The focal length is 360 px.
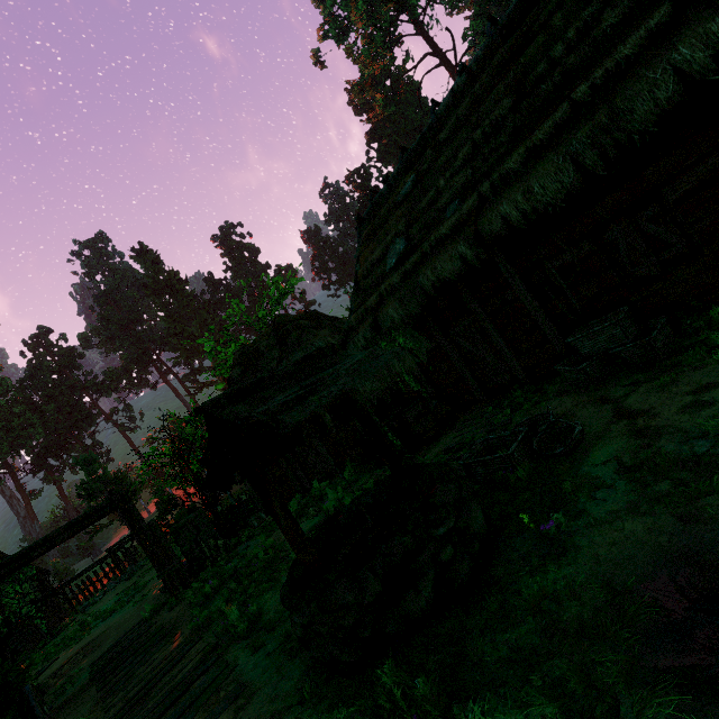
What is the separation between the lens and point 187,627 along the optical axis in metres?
7.28

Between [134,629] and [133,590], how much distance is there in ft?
27.7

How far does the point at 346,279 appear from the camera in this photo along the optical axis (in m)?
59.6

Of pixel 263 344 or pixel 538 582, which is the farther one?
pixel 263 344

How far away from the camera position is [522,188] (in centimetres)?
654

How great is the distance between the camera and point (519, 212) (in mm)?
6707

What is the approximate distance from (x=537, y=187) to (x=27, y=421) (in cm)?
5945

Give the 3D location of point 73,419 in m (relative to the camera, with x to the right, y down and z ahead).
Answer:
(-34.62, 7.28, 43.53)

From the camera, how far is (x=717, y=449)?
323 cm

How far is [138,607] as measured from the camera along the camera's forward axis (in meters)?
12.8

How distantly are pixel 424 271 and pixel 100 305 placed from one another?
60355mm

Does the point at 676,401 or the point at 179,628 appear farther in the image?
the point at 179,628

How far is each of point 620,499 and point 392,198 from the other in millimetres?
11207

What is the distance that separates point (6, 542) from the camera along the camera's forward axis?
2864 inches

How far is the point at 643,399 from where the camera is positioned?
4797 mm

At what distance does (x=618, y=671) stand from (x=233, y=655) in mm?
5408

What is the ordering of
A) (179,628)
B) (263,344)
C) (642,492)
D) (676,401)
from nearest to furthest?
(642,492)
(676,401)
(179,628)
(263,344)

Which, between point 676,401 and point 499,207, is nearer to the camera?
point 676,401

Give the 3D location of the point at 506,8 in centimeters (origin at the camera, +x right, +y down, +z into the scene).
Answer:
(1297, -3105, 3180)

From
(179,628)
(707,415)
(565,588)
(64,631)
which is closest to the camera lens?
(565,588)

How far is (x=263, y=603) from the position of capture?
627cm

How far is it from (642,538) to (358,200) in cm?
5199

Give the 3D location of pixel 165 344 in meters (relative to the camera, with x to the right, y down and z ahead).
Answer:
(-28.47, -2.23, 52.81)
